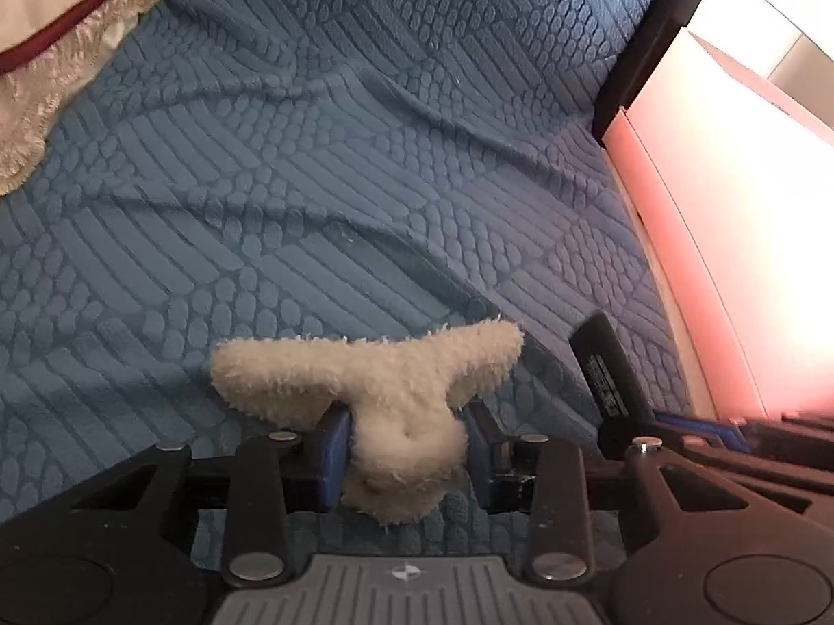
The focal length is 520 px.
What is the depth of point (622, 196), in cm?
35.8
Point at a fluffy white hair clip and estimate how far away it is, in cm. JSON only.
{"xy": [400, 391], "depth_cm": 14.0}
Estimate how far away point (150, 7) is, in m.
0.298
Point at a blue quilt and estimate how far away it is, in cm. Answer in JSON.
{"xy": [339, 134], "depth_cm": 28.6}
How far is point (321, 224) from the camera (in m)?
0.241
